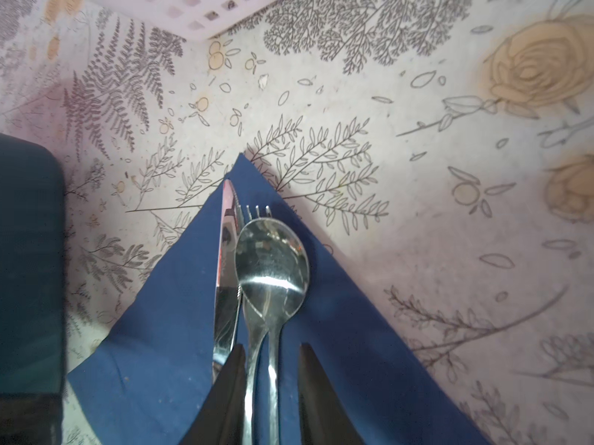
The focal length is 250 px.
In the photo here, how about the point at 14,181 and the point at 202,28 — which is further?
the point at 14,181

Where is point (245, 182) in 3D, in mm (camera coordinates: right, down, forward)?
(-27, -19, 126)

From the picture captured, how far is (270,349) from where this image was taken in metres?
0.12

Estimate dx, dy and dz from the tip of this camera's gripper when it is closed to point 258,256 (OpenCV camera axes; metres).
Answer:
(-0.007, -0.034, 0.019)

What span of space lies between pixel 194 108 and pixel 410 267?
140mm

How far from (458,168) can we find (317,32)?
0.276 ft

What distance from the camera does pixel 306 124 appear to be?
0.12 m

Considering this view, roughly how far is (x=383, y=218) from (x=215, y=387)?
0.271 ft

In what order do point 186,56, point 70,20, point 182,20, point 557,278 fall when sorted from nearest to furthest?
point 557,278, point 182,20, point 186,56, point 70,20

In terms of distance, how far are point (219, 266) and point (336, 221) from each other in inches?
2.54

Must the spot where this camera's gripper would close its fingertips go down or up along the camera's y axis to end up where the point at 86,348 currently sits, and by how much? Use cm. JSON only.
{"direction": "down", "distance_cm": 4.5}

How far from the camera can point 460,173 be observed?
97 mm

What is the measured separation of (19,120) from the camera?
0.24m

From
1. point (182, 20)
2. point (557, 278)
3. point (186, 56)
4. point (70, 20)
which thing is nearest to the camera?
point (557, 278)

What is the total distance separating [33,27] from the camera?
0.753 ft

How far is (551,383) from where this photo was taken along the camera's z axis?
0.09m

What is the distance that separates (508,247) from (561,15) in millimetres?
72

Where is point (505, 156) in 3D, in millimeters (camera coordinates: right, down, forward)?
(71, -21, 93)

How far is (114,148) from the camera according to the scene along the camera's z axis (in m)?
0.17

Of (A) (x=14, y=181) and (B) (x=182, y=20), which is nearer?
(B) (x=182, y=20)

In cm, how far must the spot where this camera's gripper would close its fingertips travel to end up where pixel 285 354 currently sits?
2.4

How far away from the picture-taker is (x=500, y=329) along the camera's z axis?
9.3 centimetres

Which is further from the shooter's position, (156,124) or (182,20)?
(156,124)

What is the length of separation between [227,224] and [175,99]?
0.09 meters

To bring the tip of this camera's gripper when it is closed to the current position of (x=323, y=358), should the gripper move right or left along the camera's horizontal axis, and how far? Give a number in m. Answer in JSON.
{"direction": "right", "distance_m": 0.022}

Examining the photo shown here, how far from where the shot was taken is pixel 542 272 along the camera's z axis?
89 mm

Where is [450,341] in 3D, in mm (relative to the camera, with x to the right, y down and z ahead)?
(55, 40, 98)
